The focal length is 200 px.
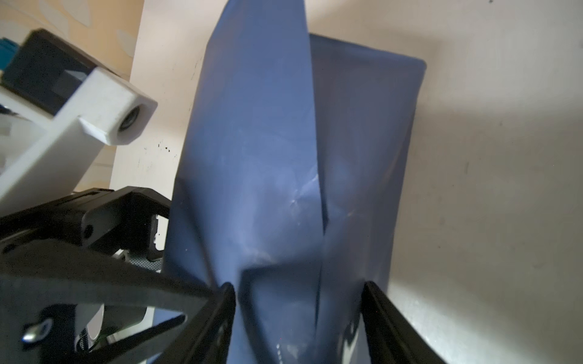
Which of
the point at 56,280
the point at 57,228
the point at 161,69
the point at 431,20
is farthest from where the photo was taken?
the point at 161,69

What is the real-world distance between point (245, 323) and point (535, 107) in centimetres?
16.7

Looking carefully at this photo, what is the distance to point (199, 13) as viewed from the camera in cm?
30.9

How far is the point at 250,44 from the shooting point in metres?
0.085

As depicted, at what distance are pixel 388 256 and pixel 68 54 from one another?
197mm

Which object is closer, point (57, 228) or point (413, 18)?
point (57, 228)

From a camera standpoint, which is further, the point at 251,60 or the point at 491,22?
the point at 491,22

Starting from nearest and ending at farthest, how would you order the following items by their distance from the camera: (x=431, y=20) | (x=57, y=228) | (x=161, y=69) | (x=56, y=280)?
(x=56, y=280) → (x=57, y=228) → (x=431, y=20) → (x=161, y=69)

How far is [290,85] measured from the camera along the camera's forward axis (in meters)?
0.073

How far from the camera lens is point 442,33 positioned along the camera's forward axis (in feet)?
0.403

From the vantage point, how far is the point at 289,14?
7.3cm

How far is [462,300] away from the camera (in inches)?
4.20

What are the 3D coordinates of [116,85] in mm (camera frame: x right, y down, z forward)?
(-92, -44, 102)

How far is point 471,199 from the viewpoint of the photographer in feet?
0.357

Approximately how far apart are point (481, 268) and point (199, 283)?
0.485 feet

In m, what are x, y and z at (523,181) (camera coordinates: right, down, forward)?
(0.109, 0.002, 0.098)

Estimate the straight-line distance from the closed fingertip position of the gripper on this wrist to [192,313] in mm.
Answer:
53

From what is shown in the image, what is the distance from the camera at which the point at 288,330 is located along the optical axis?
7.9 centimetres

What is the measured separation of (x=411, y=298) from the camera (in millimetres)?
119

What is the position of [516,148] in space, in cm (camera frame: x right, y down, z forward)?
(10.8, -1.3, 10.1)

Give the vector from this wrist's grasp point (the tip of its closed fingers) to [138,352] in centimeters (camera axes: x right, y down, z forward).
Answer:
(-7.4, 2.6, 0.1)

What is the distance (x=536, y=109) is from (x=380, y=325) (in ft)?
0.393

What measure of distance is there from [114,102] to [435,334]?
203 mm

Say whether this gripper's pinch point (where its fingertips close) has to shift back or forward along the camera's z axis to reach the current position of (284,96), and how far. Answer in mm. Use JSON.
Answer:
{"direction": "back", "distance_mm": 20}

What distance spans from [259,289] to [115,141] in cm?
10.4

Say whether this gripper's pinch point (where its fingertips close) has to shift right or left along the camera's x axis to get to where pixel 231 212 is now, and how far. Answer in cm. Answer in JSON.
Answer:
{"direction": "left", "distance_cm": 3.0}
